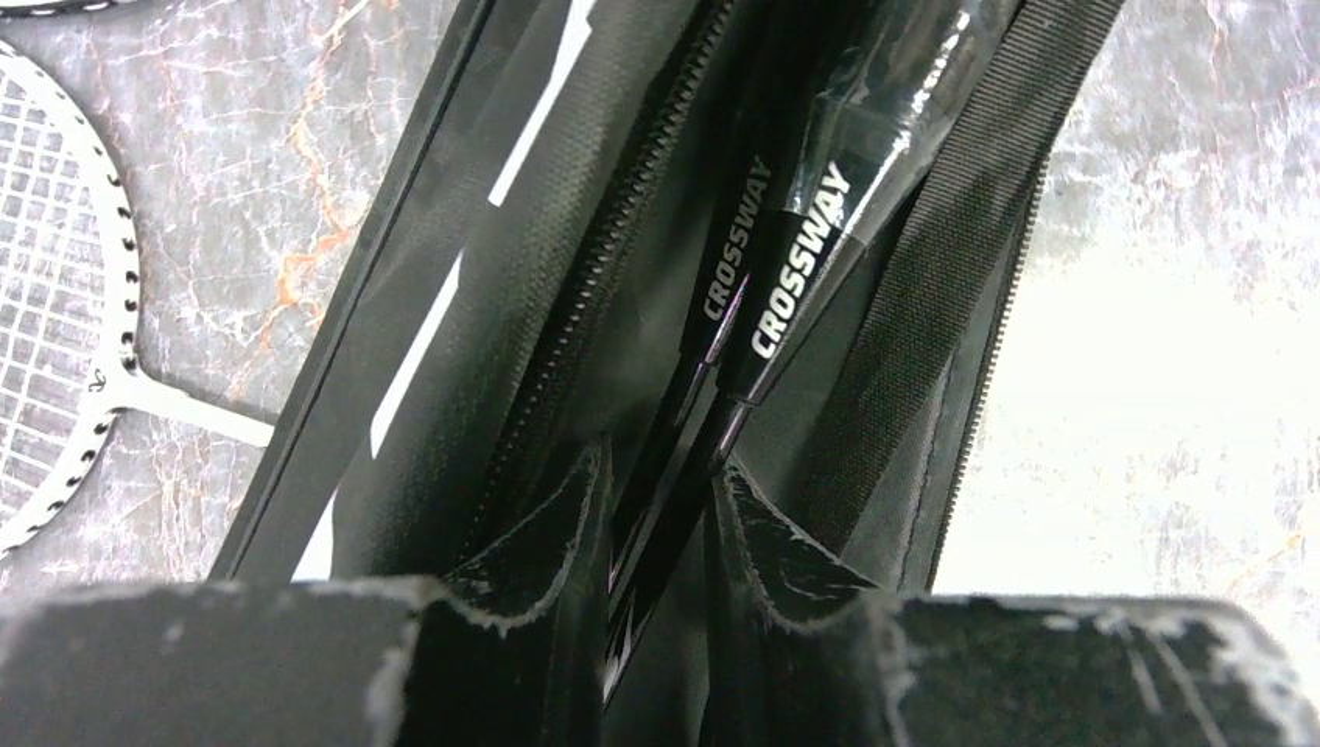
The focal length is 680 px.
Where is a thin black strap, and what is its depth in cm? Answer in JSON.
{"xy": [968, 210], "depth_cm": 13.7}
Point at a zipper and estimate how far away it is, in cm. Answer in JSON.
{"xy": [530, 434], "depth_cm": 12.2}
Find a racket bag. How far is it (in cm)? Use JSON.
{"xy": [483, 380], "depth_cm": 11.5}
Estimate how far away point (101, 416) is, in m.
0.213
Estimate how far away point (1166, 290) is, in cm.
18.3
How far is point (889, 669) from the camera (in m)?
0.031
